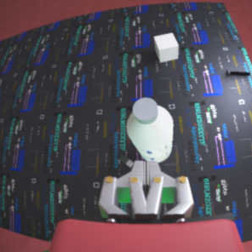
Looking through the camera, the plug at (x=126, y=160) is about 384 millimetres away.
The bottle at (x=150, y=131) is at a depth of 244 millimetres.
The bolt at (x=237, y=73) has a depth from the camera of 397 millimetres.
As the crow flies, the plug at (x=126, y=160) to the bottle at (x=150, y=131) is 157 millimetres.
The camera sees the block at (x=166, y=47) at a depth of 418 millimetres.
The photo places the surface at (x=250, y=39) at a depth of 1391 millimetres.
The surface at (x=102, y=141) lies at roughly 419 millimetres from the camera.
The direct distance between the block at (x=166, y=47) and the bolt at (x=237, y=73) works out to 186 millimetres.
